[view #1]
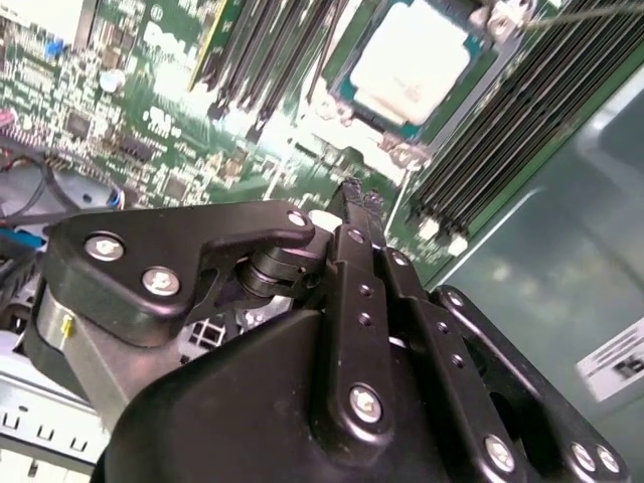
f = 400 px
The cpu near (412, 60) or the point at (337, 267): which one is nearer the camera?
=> point at (337, 267)
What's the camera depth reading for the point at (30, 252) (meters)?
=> 0.199
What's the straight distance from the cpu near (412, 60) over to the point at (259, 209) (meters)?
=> 0.116
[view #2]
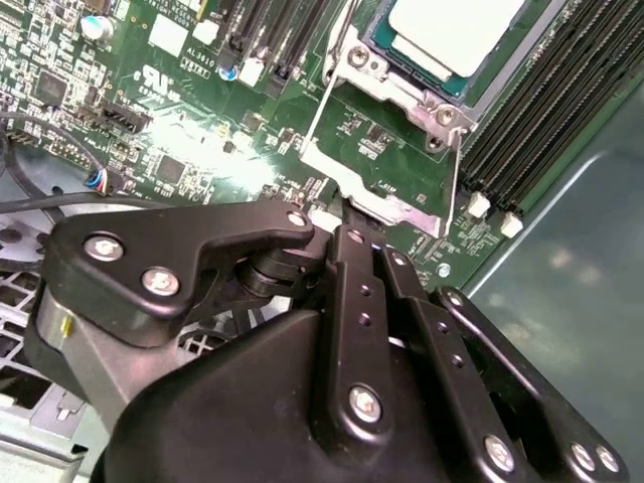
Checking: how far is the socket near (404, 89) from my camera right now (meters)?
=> 0.169
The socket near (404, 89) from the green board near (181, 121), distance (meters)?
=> 0.099
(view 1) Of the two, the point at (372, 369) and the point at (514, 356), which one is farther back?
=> point at (514, 356)
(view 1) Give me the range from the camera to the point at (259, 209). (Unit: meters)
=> 0.109
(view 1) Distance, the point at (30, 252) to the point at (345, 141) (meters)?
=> 0.169
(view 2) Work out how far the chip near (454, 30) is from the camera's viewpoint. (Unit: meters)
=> 0.157
